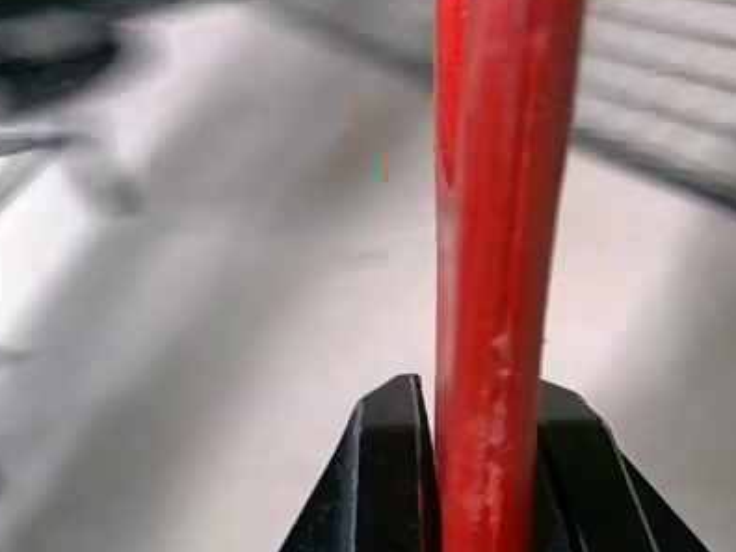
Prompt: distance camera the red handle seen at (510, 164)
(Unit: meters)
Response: 0.05 m

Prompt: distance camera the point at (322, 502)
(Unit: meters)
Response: 0.07 m

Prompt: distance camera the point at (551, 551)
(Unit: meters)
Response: 0.06 m

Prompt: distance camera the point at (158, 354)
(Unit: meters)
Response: 0.29 m

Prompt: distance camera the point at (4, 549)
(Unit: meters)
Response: 0.30 m

